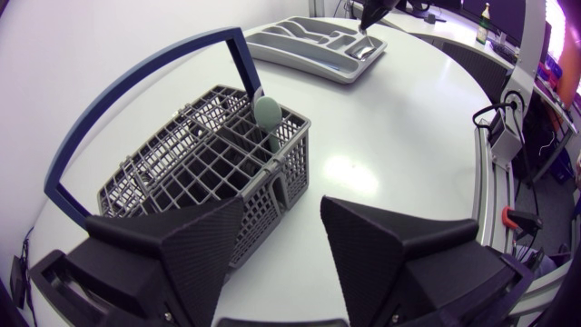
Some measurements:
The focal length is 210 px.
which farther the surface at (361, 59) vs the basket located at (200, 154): surface at (361, 59)
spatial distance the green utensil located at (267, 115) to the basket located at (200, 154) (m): 0.072
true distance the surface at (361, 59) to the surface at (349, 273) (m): 0.517
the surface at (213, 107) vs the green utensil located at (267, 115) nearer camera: green utensil located at (267, 115)
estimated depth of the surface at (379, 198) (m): 0.253
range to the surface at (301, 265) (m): 0.214
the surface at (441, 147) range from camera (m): 0.287
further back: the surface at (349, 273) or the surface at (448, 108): surface at (448, 108)
